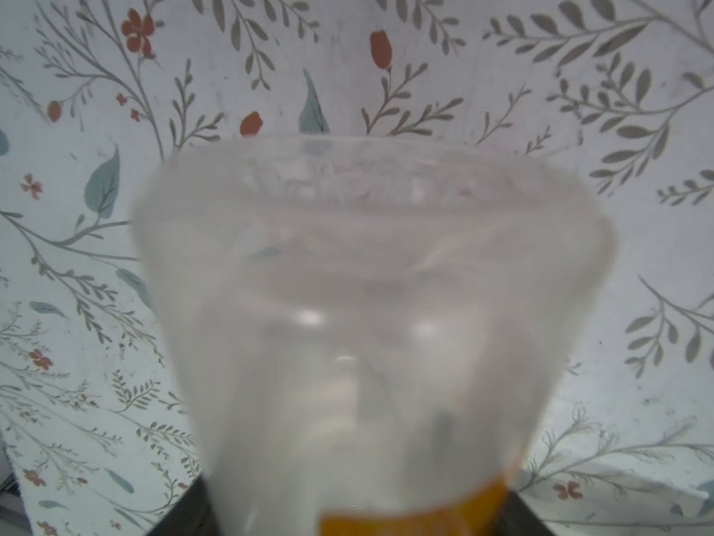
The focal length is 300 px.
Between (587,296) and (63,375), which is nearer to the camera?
(587,296)

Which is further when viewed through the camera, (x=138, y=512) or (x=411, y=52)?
(x=138, y=512)

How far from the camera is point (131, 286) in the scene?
0.467 feet

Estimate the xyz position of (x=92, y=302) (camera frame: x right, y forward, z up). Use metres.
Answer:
(-0.135, 0.150, -0.016)

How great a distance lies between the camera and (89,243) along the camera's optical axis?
138 millimetres

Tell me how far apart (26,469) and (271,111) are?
1.034 feet

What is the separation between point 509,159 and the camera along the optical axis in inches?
3.85

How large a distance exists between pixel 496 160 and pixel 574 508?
0.513 feet

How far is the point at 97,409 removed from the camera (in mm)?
180

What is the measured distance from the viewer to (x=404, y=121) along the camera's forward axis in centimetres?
9.9

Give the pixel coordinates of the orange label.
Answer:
(422,522)

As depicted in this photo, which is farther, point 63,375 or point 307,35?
point 63,375

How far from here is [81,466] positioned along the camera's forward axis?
8.11 inches

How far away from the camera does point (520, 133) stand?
95mm

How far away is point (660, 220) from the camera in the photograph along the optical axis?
9.7 cm

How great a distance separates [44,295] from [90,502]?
169 millimetres

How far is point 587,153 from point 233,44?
0.119m

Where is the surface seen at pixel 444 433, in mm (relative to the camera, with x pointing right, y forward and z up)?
(38, 132, -68)
